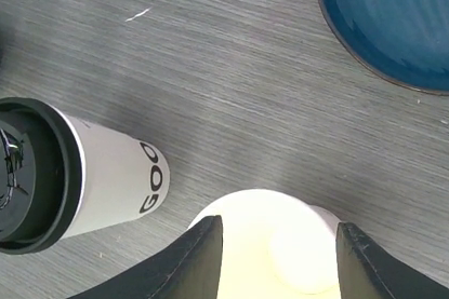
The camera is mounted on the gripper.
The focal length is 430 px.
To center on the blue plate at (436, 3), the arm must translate right.
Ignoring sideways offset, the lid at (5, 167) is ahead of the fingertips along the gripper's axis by 6.7 cm.
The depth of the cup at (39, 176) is 21.4 cm.
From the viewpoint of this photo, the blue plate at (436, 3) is 27.3 cm away.
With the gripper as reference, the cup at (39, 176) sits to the left.
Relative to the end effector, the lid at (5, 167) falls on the left.
